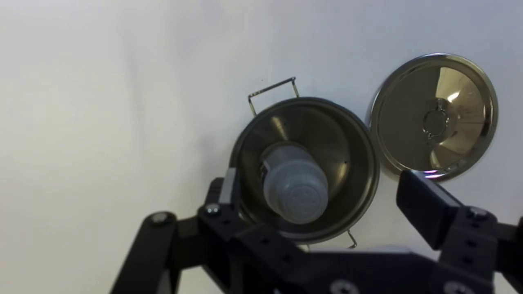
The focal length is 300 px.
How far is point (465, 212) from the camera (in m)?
0.118
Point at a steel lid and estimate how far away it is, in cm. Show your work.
Pixel: (408, 134)
Endpoints: (372, 105), (496, 126)
Apparent size = sqrt((496 - 372)^2 + (126 - 105)^2) = 126 px
Physical size ≈ 9.9 cm
Depth = focal length * physical size / apparent size = 300 * 9.9 / 126 = 23.6 cm
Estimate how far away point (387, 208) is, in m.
0.244
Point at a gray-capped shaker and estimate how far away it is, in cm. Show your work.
Pixel: (295, 183)
Endpoints: (263, 184), (328, 183)
Apparent size = sqrt((328 - 263)^2 + (184 - 183)^2) = 65 px
Physical size ≈ 3.6 cm
Depth = focal length * physical size / apparent size = 300 * 3.6 / 65 = 16.6 cm
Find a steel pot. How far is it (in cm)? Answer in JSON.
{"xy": [356, 147], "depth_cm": 21.1}
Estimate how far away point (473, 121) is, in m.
0.228
